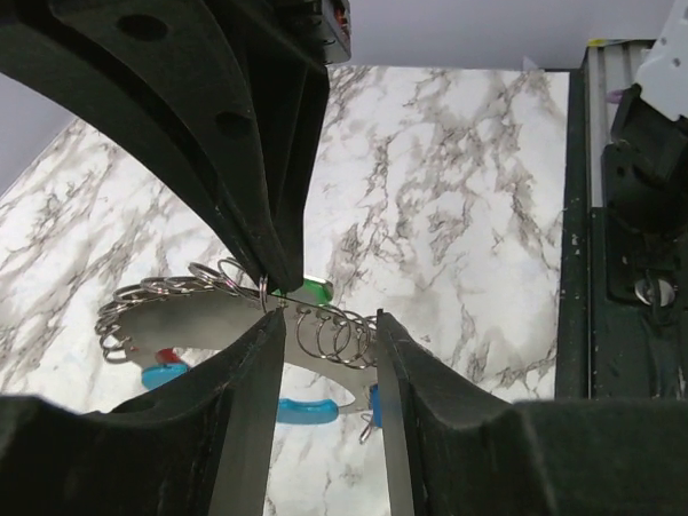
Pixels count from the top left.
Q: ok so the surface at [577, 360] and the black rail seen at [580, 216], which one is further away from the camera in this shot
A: The black rail seen at [580, 216], it's more distant.
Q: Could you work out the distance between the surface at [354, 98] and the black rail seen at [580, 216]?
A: Roughly 33.2 cm.
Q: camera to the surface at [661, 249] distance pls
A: Somewhere near 40.2 cm.
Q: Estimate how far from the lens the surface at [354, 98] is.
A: It's roughly 61.9 cm from the lens.
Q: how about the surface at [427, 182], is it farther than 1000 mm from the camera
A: No
